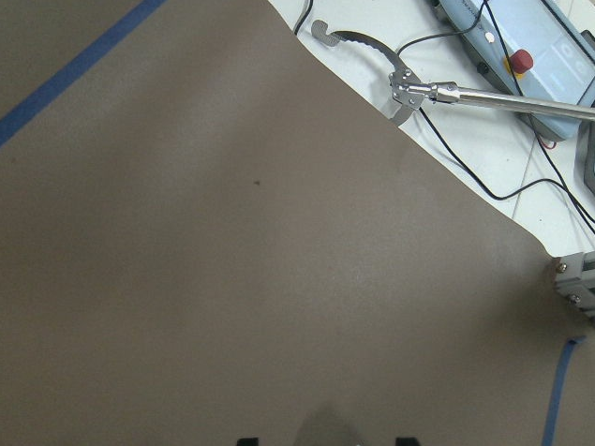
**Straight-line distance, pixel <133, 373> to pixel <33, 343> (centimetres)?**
4.7 cm

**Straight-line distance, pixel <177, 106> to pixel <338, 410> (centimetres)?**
20.5 cm

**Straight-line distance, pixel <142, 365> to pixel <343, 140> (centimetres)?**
19.8 cm

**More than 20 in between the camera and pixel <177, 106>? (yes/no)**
no

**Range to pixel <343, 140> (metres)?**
0.315 m

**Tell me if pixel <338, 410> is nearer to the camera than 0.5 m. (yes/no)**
yes

